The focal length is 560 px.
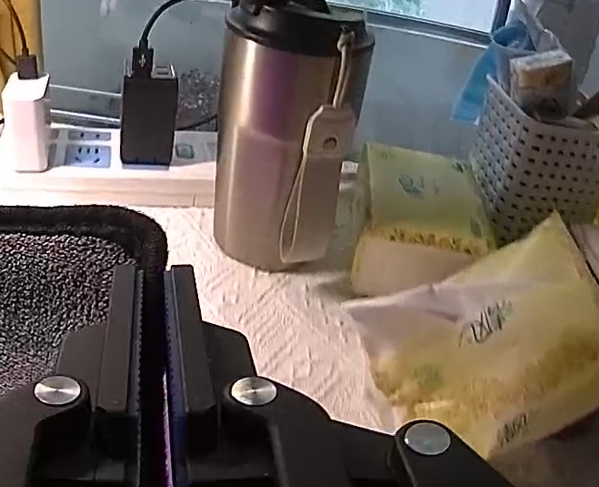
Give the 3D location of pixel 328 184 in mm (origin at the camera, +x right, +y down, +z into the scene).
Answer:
(17, -33, 319)

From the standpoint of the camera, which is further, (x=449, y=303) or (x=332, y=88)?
(x=332, y=88)

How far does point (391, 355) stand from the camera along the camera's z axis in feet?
0.859

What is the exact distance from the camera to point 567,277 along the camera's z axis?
23.7 cm

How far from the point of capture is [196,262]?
1.191 ft

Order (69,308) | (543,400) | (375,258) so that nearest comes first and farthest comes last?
(69,308), (543,400), (375,258)

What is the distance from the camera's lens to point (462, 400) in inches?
9.85

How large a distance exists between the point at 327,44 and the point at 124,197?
0.631 feet

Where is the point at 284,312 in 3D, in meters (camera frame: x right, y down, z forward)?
(-0.008, 0.042, 0.343)

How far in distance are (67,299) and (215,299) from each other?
19.6 cm

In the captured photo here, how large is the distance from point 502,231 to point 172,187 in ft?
0.813

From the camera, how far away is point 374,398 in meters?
0.302

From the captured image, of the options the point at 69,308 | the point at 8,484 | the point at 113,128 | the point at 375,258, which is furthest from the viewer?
the point at 113,128

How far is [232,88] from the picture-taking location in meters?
0.314

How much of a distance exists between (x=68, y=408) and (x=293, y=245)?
0.873 ft

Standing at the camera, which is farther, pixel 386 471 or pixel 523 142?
pixel 523 142

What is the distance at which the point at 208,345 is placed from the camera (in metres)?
0.098

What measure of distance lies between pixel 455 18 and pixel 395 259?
7.090 ft

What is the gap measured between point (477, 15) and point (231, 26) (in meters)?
2.153

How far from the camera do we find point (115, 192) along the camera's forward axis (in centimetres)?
38.3

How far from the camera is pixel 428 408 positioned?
0.841ft

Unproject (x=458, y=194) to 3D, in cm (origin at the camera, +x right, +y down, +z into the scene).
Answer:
(11.4, -3.0, 38.8)

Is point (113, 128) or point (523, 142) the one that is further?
point (113, 128)
